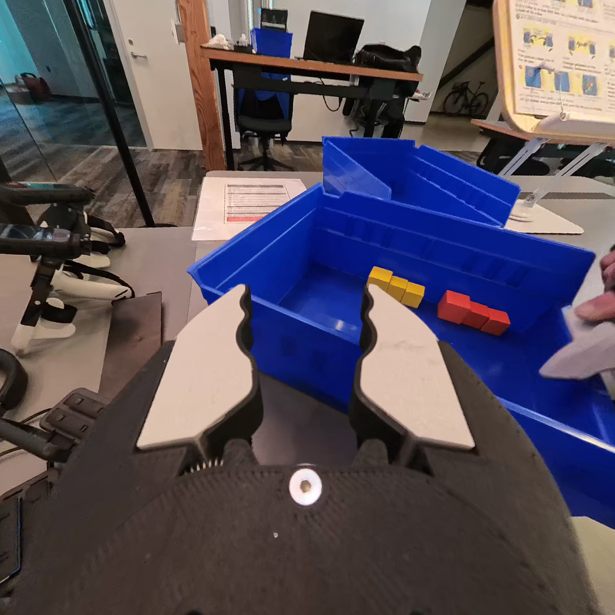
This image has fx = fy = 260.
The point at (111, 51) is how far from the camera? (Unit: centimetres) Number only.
341.7
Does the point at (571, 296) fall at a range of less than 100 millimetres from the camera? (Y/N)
N
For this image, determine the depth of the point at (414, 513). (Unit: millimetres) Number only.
45
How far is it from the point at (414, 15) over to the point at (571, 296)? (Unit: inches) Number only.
207.6
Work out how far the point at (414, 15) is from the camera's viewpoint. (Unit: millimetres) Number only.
3512
